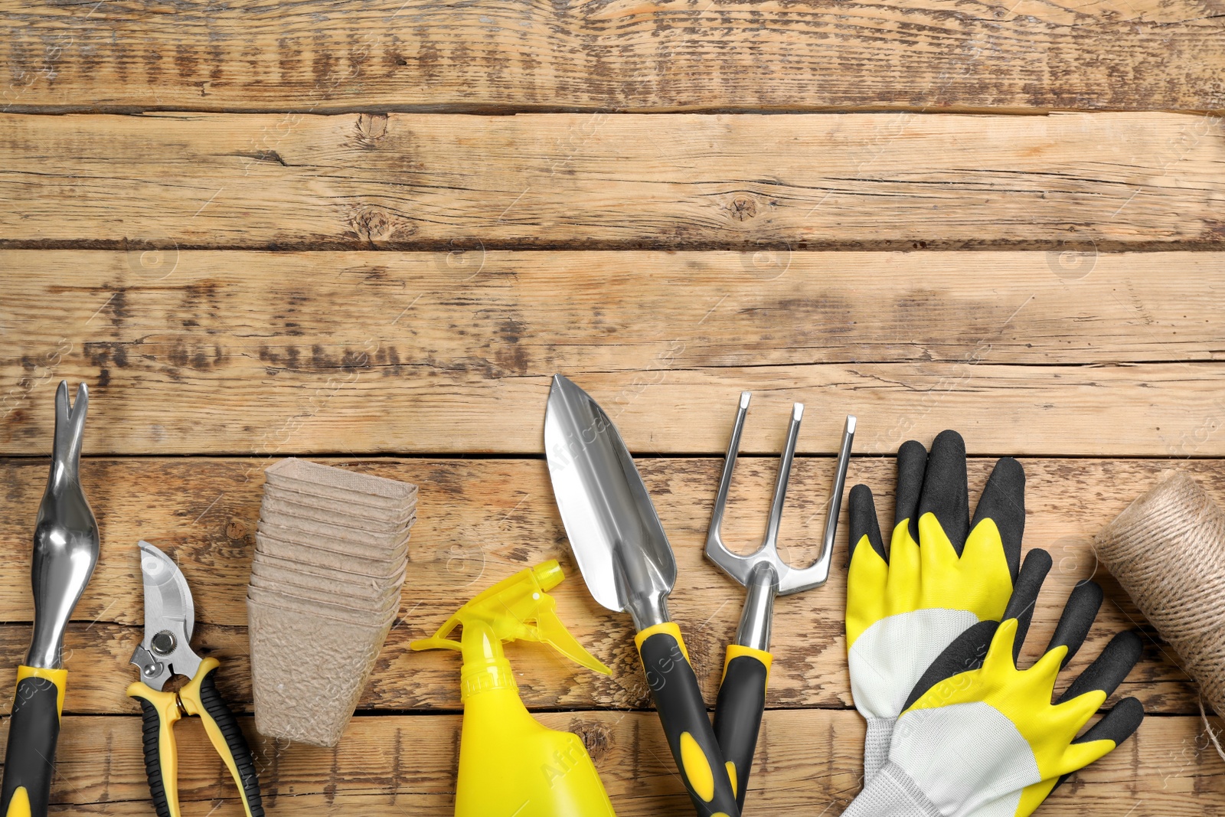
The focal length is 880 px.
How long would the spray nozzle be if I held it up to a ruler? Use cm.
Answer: 9.2
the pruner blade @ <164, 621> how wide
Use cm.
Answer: 3.2
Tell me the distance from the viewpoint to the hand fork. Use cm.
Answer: 56.0
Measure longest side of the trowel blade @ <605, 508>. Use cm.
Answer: 17.1
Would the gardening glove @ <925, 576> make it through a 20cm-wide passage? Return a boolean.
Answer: True
